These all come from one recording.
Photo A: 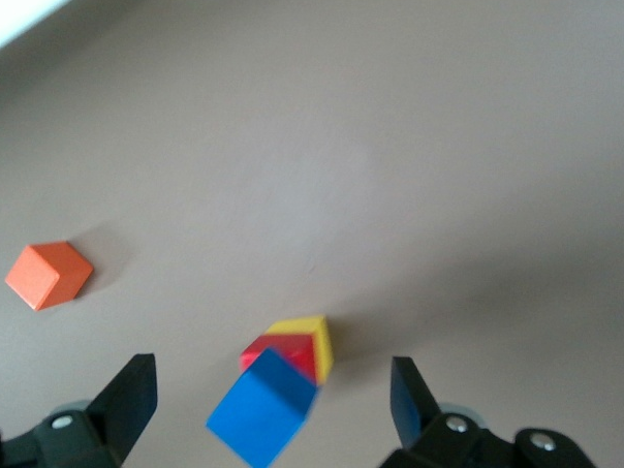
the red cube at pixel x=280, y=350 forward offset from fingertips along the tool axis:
13.2 cm.
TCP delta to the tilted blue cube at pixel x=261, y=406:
Left by 1.4 cm; down by 5.9 cm; forward by 6.8 cm.
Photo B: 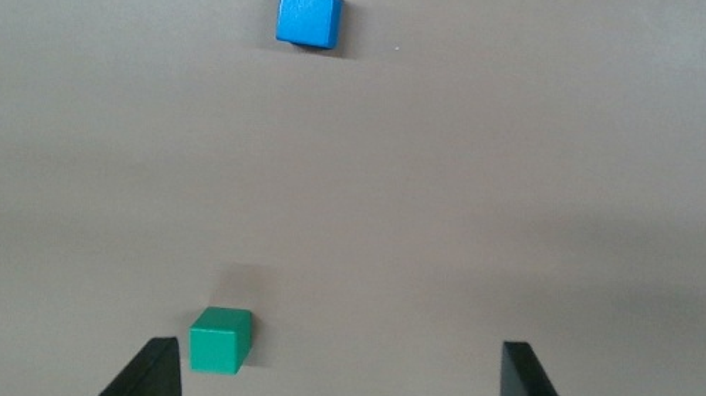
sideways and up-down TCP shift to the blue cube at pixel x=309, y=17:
Left by 5.2 cm; up by 14.4 cm.
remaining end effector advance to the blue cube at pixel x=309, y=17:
35.0 cm.
